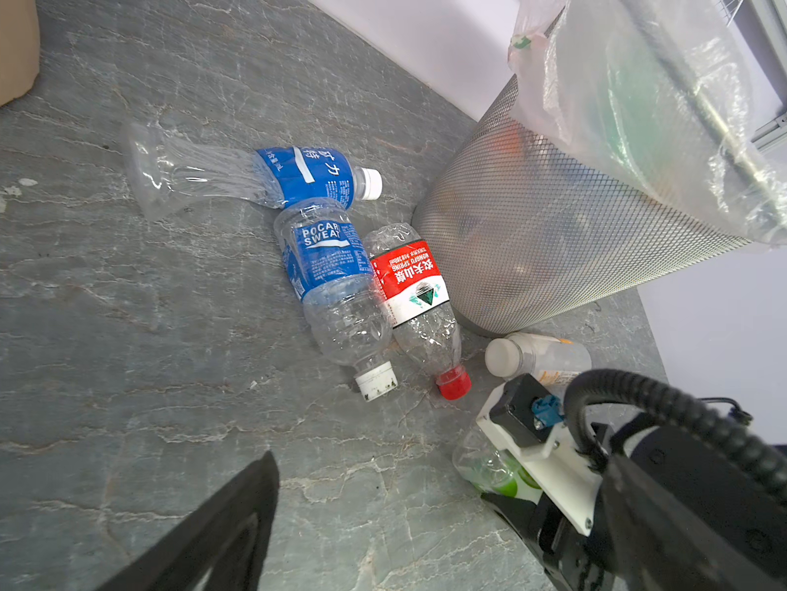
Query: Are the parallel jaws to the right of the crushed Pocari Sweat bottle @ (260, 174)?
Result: yes
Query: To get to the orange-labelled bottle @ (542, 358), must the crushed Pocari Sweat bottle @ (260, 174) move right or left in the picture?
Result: right
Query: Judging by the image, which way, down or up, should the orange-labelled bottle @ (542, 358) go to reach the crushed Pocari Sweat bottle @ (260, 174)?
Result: up
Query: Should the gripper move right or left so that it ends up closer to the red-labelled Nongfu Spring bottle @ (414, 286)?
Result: left
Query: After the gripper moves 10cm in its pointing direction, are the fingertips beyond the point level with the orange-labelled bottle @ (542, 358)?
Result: no
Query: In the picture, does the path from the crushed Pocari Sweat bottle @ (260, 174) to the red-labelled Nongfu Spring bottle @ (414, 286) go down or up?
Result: down
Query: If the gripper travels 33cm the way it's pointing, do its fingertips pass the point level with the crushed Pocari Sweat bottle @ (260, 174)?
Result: yes
